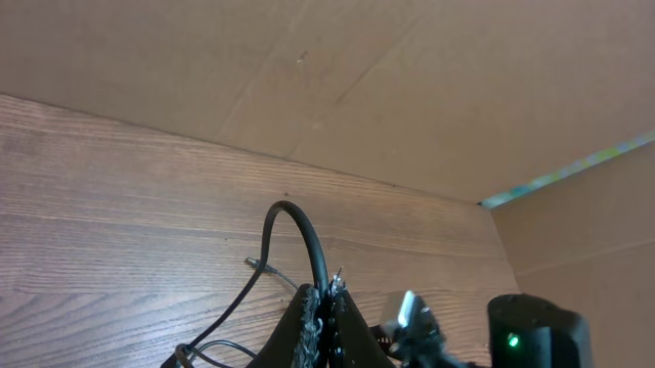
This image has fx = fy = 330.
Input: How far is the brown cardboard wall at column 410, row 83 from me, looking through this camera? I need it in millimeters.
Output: 523 mm.
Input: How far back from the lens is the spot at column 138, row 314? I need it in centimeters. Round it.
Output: I'd say 41 cm.
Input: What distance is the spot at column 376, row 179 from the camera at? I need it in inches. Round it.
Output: 31 in or so.
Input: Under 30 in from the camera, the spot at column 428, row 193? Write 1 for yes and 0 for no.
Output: 0
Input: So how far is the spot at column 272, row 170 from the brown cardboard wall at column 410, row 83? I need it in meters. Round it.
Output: ~0.29 m
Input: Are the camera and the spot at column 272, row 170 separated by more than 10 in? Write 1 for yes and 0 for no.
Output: 1
